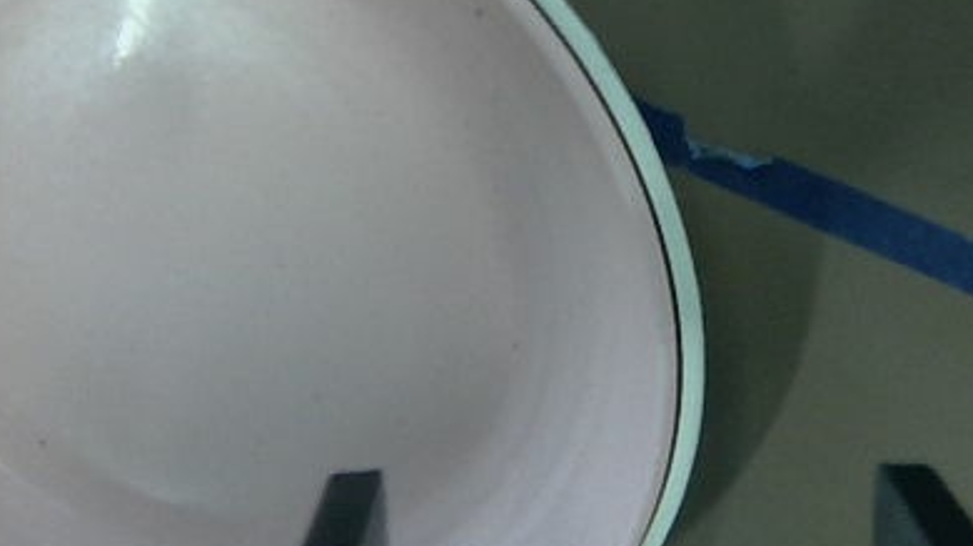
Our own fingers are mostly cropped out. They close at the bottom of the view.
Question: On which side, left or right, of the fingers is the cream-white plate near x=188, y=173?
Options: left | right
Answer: left

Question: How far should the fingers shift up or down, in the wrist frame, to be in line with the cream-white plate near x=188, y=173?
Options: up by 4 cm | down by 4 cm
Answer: up by 4 cm

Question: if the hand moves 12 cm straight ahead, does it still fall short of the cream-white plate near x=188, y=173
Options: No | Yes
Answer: No

